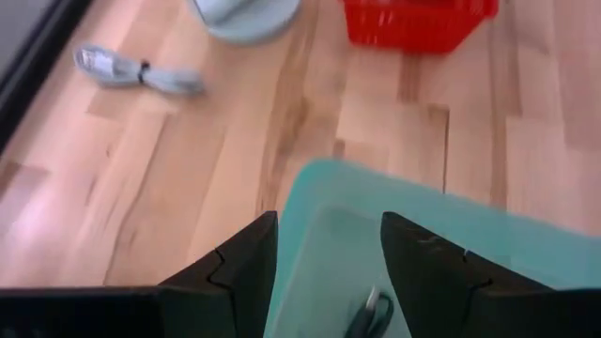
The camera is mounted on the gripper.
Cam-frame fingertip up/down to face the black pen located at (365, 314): down
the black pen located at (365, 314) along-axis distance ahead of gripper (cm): 5.7
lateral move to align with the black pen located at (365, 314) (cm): right by 3.0
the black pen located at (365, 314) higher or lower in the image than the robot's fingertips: lower
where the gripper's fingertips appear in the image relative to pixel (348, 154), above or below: below
